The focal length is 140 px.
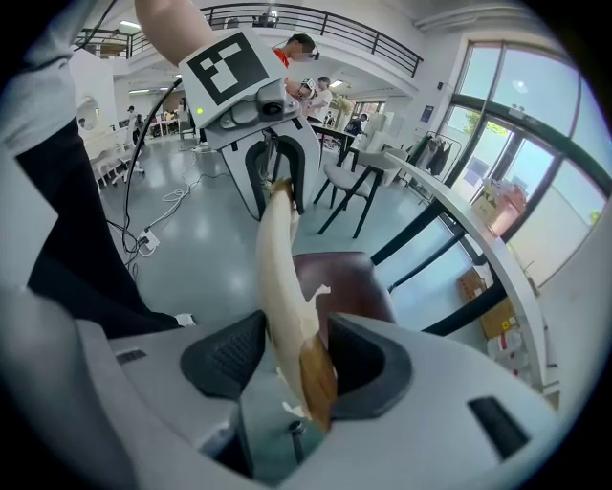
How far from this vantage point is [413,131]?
2.536m

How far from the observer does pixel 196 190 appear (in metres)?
1.290

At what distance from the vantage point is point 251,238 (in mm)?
1031

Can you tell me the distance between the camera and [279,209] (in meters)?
0.139

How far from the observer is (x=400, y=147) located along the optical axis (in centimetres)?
313.7

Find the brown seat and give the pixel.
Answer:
(340, 278)

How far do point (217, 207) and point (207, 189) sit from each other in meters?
0.371

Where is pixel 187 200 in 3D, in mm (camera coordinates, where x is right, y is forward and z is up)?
(-1076, 1165, 416)

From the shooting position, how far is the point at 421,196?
9.430 ft

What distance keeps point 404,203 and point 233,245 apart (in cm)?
281.4

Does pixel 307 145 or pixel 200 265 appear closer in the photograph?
pixel 307 145

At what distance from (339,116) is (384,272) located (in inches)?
56.09

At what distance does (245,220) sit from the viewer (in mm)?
1140

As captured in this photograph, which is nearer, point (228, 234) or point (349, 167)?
point (228, 234)

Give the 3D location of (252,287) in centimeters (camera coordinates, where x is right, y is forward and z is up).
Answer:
(-27.0, 80.6, -26.1)

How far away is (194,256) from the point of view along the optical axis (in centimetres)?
83.4

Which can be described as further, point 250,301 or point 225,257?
point 225,257

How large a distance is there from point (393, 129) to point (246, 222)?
4840 mm
